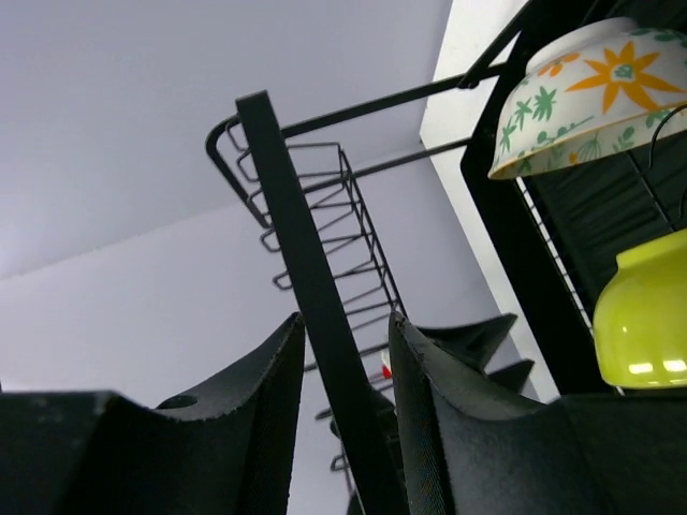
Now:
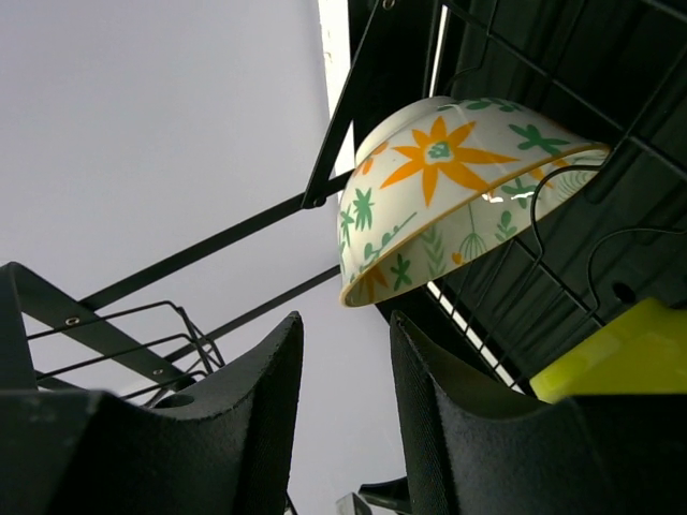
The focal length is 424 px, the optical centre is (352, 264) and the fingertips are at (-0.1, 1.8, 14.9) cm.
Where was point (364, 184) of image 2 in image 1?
[550, 84]
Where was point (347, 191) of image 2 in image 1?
[528, 86]
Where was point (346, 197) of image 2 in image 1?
[525, 91]
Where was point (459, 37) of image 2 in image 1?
out of view
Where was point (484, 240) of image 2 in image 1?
[601, 148]
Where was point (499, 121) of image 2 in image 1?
[678, 56]
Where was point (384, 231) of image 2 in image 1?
[561, 125]
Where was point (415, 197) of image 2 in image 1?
[595, 105]
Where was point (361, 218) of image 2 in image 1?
[540, 111]
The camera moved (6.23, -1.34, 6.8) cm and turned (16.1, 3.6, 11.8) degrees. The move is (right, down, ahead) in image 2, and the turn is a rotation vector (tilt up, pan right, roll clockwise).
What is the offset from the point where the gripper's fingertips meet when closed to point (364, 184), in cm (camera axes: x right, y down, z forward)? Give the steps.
Match in image 1: (550, 84)
Lens distortion: small
Corrected for the turn = (550, 84) rotated by (-16.1, -3.6, -11.8) degrees = (479, 185)
Disparity in x = 479 - 364 = 115 px
Pixels from centre = 479 - 352 = 127 px
Depth = (focal length * move right - pixels from centre * move ahead) / disparity = (424 * 6.23 - 127 * 6.8) / 115 = (2641.52 - 863.6) / 115 = 1777.92 / 115 = 15.5 cm
Right of the camera = (x - centre x) * depth / focal length = (364 - 352) * 15.5 / 424 = 0.4 cm
Down from the camera = (y - centre y) * depth / focal length = (184 - 264) * 15.5 / 424 = -2.9 cm
Offset = (right, down, depth) - fingertips = (0.4, -2.9, 15.5) - (-0.1, 1.8, 14.9) = (0.5, -4.7, 0.6) cm
Between the fingers? no
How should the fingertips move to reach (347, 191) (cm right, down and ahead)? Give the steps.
Match in image 1: (528, 86)
Lens distortion: small
Corrected for the turn = (528, 86) rotated by (-16.1, -3.6, -11.8) degrees = (461, 190)
Disparity in x = 461 - 347 = 114 px
Pixels from centre = 461 - 352 = 109 px
Depth = (focal length * move right - pixels from centre * move ahead) / disparity = (424 * 6.23 - 109 * 6.8) / 114 = (2641.52 - 741.2) / 114 = 1900.32 / 114 = 16.7 cm
Right of the camera = (x - centre x) * depth / focal length = (347 - 352) * 16.7 / 424 = -0.2 cm
Down from the camera = (y - centre y) * depth / focal length = (191 - 264) * 16.7 / 424 = -2.9 cm
Offset = (right, down, depth) - fingertips = (-0.2, -2.9, 16.7) - (-0.1, 1.8, 14.9) = (-0.1, -4.7, 1.8) cm
Between the fingers? no
